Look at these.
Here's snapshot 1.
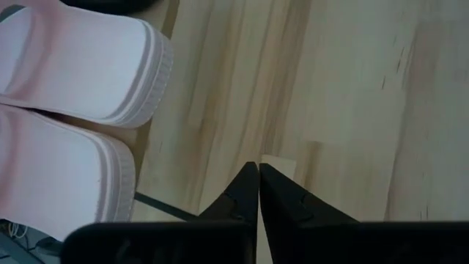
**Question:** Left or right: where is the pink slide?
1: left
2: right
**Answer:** 1: left

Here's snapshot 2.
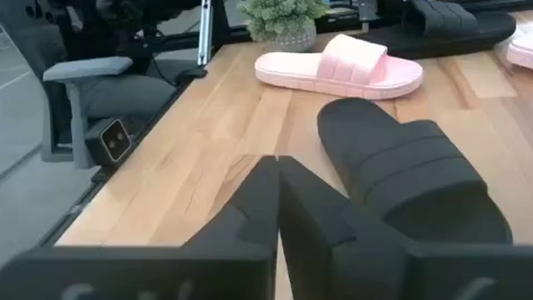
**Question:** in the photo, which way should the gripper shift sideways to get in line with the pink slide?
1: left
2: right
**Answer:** 2: right

